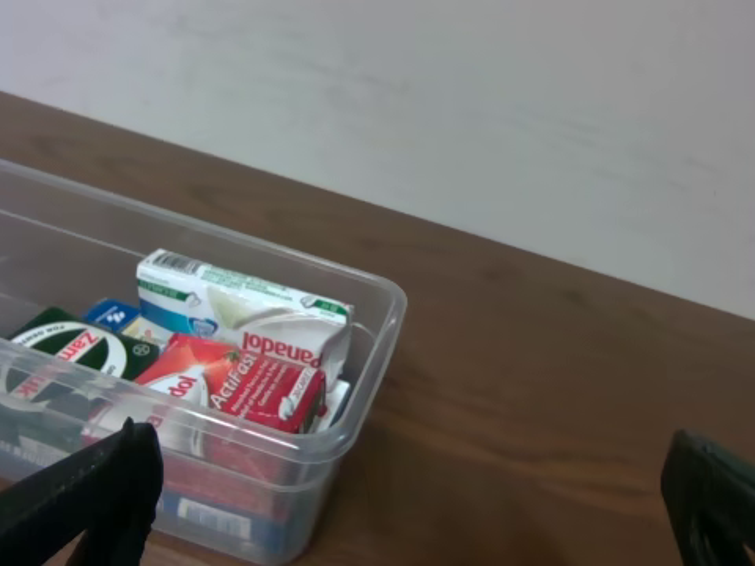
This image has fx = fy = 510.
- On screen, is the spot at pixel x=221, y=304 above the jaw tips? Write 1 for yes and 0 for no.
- 1
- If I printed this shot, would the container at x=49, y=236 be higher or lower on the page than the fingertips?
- higher
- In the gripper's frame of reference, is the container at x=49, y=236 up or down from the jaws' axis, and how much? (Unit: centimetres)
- 3.4 centimeters down
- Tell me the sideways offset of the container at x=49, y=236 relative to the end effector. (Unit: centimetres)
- 22.6 centimeters left
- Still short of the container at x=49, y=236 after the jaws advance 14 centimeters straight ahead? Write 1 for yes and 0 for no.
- 1
